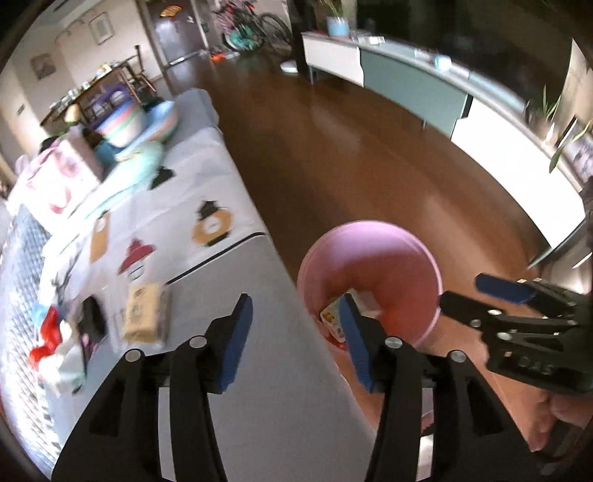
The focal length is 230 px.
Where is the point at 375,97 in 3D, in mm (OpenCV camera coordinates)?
(500, -923, 1182)

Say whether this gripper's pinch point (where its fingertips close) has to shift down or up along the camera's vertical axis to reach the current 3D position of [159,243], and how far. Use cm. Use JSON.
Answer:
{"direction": "up", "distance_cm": 3.3}

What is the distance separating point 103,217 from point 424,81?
1073 mm

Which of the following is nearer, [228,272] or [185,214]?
[228,272]

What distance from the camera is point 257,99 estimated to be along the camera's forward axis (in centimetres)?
133.5

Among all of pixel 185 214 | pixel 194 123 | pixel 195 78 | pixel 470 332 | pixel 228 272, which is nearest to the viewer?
pixel 228 272

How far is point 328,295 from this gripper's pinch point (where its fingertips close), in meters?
0.428

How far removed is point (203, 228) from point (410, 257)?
35.0 cm

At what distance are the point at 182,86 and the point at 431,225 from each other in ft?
9.440

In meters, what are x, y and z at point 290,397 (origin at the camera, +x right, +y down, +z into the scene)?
(-0.006, 0.140, 0.171)

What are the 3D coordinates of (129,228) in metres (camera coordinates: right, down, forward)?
(-0.274, -0.021, 0.301)

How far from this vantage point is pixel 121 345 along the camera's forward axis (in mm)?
207

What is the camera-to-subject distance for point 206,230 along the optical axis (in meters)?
0.276

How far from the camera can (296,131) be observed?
105.3 cm

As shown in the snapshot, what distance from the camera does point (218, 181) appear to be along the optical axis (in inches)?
12.55

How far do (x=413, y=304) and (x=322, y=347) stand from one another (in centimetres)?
26.3

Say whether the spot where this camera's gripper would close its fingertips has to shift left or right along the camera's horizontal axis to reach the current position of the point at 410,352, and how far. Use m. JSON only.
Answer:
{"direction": "right", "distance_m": 0.040}

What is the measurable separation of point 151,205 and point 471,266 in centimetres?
87.7

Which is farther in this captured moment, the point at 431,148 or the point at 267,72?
the point at 267,72

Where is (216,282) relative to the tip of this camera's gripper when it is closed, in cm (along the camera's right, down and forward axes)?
(-8.8, 1.0, 10.6)

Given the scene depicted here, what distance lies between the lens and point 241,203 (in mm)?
289

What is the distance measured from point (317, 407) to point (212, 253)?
200mm

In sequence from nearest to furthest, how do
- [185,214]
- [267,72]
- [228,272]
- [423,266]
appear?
[228,272] → [185,214] → [423,266] → [267,72]

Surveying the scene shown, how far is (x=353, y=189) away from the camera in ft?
2.656

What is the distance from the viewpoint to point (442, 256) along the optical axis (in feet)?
2.065

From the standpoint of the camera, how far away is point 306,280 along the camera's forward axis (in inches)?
15.41

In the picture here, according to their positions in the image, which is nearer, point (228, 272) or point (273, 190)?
point (228, 272)
